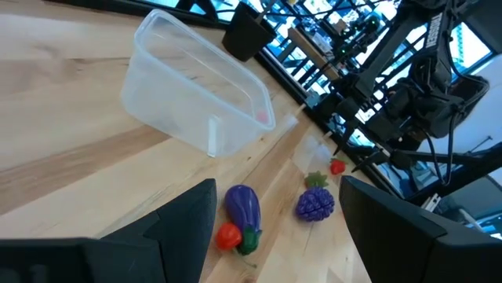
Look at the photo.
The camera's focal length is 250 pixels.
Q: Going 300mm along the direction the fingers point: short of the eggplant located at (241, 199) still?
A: No.
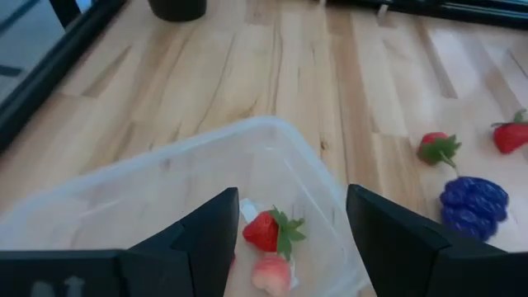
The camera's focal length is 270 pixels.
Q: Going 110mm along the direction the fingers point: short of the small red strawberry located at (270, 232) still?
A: No.
